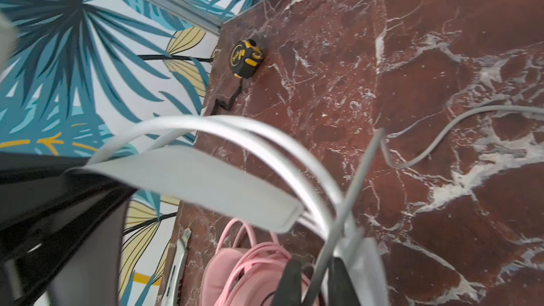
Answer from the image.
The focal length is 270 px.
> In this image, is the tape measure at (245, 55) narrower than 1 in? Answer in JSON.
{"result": false}
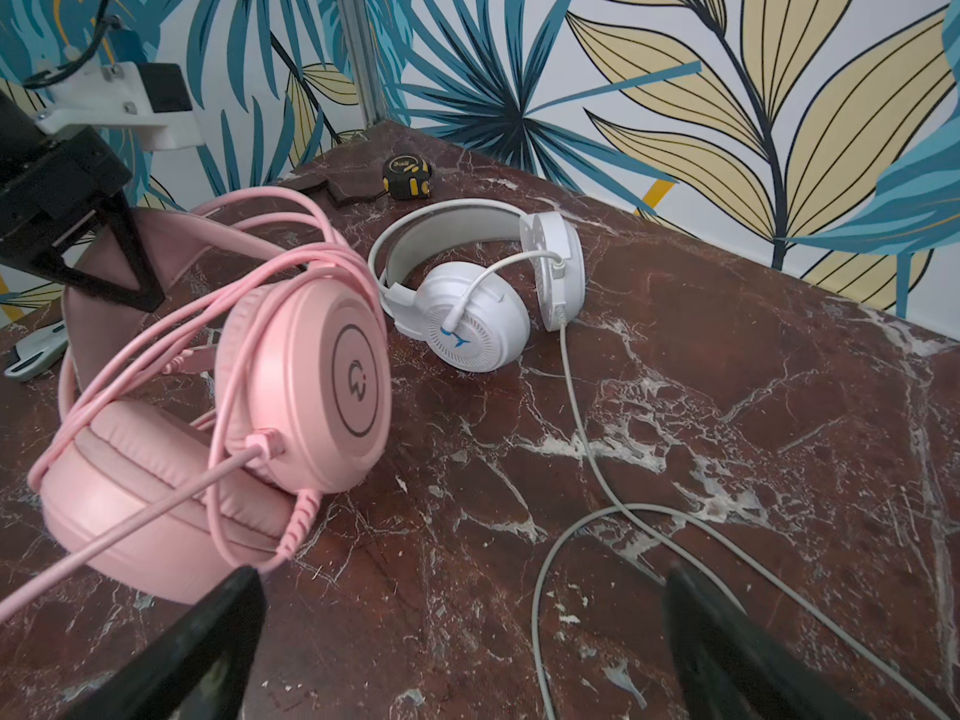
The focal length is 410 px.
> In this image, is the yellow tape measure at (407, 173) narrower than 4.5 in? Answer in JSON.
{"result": true}
